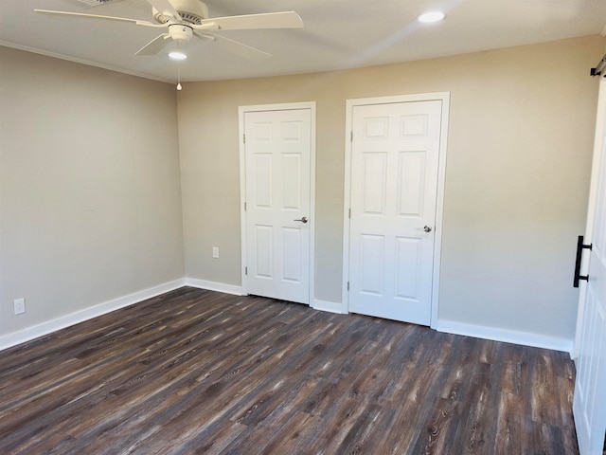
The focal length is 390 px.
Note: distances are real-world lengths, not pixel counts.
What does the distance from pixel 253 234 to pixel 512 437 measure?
311 cm

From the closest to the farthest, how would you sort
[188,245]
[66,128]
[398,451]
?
[398,451] < [66,128] < [188,245]

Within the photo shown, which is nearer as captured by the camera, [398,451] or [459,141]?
[398,451]

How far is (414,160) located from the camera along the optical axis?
358 centimetres

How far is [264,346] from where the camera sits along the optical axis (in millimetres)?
3320

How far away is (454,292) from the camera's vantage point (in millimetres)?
3543

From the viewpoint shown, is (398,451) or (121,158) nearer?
(398,451)

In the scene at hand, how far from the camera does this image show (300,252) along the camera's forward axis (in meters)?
4.29

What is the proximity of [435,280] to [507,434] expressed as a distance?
1555mm

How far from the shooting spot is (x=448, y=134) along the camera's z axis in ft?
11.2

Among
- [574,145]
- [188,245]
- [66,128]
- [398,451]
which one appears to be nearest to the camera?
[398,451]

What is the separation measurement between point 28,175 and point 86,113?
82 centimetres

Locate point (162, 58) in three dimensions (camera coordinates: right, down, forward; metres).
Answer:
(-1.24, -1.49, 3.47)

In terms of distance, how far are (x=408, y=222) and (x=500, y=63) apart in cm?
149

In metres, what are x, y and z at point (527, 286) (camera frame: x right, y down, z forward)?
(1.86, 0.49, 3.25)

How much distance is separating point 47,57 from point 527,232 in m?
4.27

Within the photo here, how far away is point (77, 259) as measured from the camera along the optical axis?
373 centimetres

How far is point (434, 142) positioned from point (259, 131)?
6.08ft

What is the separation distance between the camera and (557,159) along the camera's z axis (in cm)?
305

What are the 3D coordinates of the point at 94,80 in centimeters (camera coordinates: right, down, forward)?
(-199, -140, 375)

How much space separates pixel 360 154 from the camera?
3.81 m

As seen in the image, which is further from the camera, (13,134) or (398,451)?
(13,134)

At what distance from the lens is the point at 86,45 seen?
3.13m
